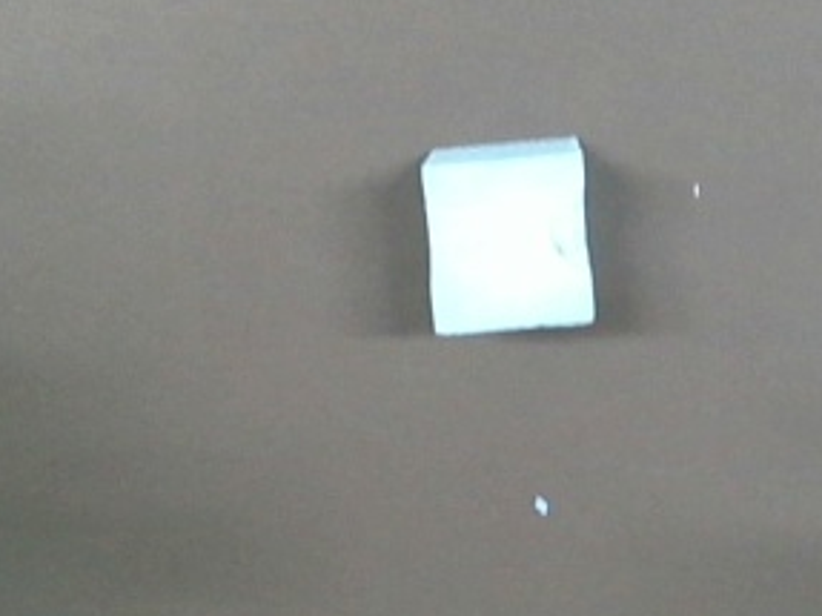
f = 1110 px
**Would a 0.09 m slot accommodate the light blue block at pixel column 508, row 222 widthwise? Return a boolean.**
true

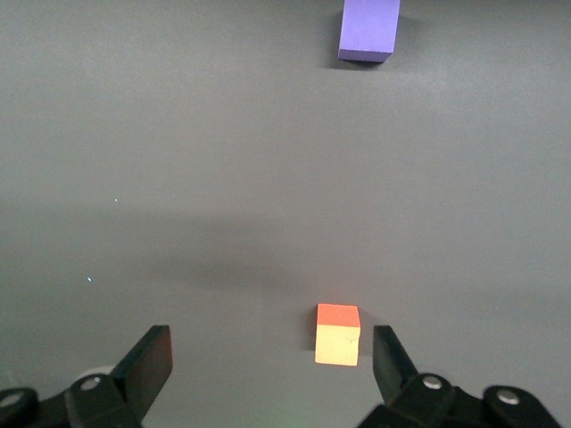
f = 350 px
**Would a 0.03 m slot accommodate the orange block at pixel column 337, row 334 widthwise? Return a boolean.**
false

